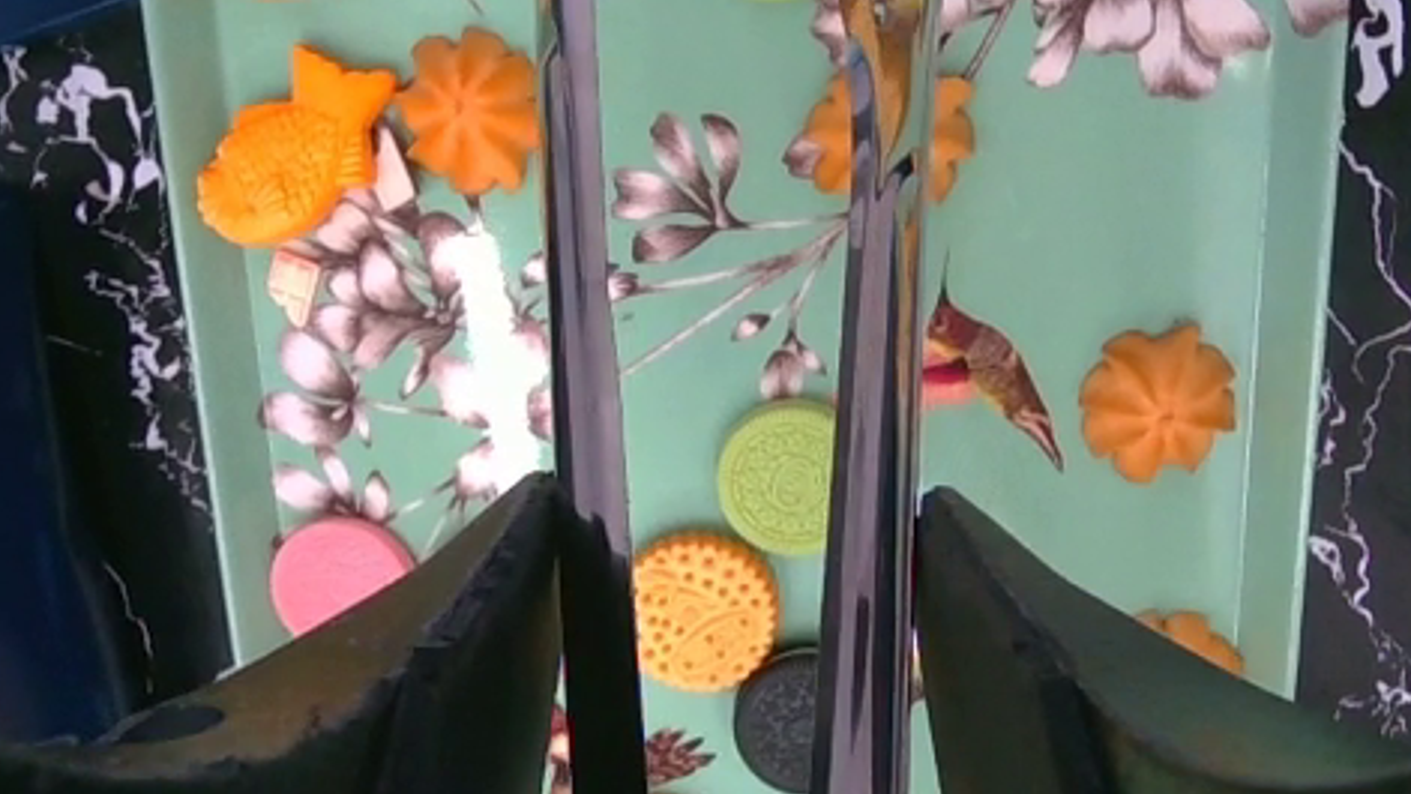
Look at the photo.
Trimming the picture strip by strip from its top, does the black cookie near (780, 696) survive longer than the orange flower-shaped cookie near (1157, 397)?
Yes
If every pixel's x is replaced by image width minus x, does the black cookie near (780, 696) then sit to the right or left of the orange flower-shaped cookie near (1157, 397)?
Right
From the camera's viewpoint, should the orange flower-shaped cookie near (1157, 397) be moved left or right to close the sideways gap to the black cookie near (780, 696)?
Left
